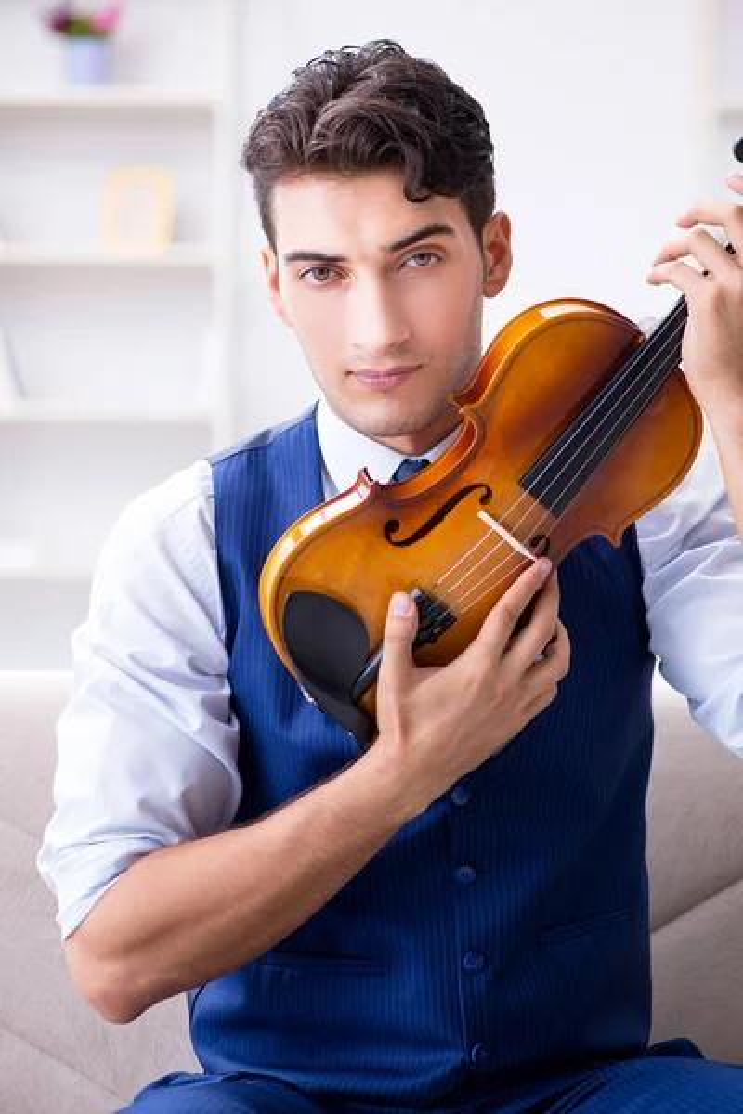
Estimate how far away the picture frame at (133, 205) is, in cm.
453.9
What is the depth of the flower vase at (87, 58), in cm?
449.2
